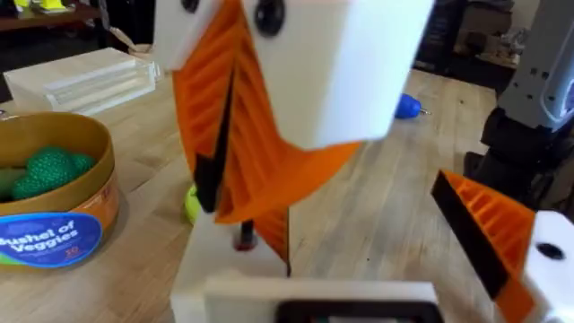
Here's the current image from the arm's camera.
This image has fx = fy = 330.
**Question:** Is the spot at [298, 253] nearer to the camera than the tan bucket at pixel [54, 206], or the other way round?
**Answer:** tan bucket at pixel [54, 206]

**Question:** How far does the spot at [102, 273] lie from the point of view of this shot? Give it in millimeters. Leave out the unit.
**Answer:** 310

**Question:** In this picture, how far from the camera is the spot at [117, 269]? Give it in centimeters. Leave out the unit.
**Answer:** 31.4

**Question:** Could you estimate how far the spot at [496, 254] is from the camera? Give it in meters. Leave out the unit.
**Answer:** 0.099

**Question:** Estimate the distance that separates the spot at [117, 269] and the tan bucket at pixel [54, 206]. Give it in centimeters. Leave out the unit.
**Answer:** 9.2

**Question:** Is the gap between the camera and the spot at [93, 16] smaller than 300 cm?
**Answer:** yes

